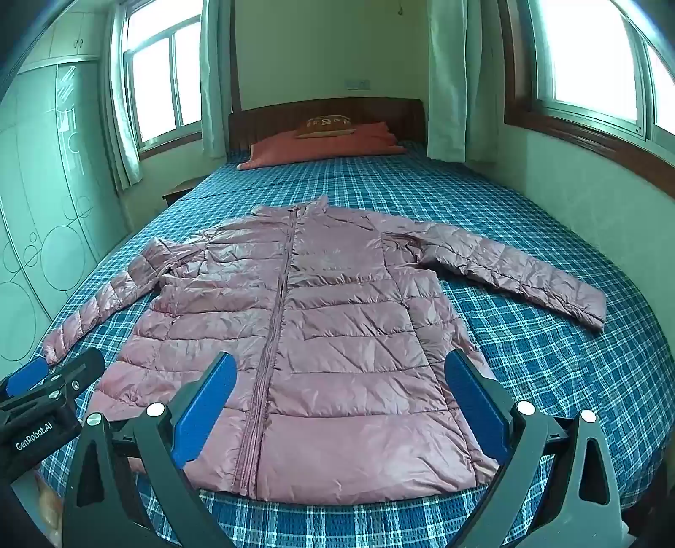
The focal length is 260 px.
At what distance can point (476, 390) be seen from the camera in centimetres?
7.6

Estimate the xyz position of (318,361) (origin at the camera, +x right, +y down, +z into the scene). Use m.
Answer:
(-0.025, 0.082, 0.266)

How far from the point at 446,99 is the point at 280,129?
1283 millimetres

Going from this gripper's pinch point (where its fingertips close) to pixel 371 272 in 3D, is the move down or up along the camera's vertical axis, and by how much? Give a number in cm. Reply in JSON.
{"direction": "up", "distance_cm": 5.3}

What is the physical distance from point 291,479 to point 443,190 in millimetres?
890

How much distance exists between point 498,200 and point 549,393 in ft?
2.376

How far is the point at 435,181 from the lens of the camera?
2.997 feet

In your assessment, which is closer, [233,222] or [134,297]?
[134,297]

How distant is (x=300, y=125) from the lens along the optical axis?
1659 millimetres

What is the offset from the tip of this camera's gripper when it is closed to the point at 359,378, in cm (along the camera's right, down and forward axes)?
(1.6, 5.8, 11.7)

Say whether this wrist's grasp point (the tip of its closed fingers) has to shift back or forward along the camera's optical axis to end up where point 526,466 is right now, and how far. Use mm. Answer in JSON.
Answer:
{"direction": "back", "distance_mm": 91}

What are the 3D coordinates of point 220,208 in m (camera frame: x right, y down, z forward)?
(-0.409, -0.251, 0.779)

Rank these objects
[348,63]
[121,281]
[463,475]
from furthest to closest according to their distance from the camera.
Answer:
1. [348,63]
2. [121,281]
3. [463,475]

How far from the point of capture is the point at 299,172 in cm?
114.4

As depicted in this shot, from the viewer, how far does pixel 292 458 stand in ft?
0.579

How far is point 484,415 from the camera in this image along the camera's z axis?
6.8cm

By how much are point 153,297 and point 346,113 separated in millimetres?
1849

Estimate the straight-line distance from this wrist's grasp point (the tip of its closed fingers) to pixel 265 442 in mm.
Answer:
132

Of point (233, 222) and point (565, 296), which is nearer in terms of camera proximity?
point (565, 296)

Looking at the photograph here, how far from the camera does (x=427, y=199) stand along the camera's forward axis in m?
0.733

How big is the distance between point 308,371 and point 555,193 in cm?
93.4

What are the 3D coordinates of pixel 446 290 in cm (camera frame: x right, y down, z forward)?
(16.4, 1.1, 38.7)

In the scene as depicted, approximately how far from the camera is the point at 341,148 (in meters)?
1.418

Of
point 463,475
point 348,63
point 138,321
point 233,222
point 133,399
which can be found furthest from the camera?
point 348,63

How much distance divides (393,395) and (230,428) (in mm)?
154

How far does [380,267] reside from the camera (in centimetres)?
40.4

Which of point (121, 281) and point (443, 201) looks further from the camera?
point (443, 201)
